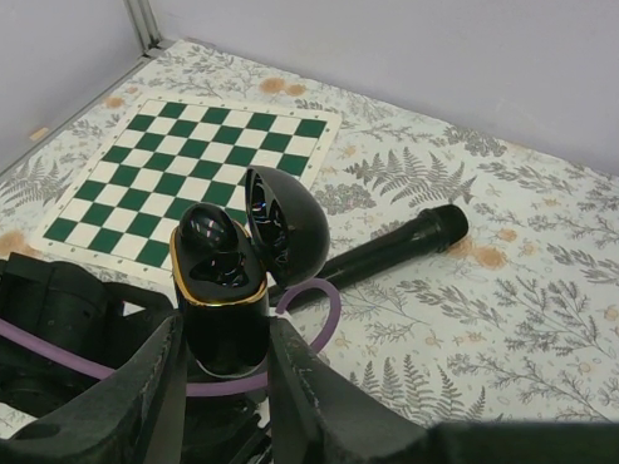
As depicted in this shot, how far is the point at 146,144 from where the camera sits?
0.784 metres

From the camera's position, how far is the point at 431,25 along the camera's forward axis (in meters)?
0.686

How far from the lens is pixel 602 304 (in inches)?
22.54

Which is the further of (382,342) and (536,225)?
(536,225)

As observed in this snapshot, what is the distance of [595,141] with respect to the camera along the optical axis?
67.4 cm

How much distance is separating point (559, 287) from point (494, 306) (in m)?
0.069

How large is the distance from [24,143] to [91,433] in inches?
37.29

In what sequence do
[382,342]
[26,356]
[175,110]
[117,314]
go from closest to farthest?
1. [26,356]
2. [117,314]
3. [382,342]
4. [175,110]

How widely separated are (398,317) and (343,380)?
1.602 ft

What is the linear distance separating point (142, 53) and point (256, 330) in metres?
0.998

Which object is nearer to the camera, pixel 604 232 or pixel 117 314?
pixel 117 314

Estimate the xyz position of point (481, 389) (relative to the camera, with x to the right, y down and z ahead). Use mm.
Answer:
(157, 147, 521)

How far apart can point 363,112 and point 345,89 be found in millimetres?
61

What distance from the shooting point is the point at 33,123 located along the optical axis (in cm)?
87.8

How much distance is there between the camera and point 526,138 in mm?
720

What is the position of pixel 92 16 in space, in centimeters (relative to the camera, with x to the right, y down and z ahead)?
(-36.9, -36.7, 89.7)

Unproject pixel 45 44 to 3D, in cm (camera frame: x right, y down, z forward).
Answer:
(-42.7, -30.6, 84.2)

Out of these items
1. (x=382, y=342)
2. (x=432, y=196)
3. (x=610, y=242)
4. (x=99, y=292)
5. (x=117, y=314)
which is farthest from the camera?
(x=432, y=196)

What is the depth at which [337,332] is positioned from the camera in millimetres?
567

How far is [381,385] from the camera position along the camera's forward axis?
52.8 cm

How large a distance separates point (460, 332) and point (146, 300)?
33.6cm

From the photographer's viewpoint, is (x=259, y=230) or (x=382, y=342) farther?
(x=382, y=342)

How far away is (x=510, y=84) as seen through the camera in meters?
0.685
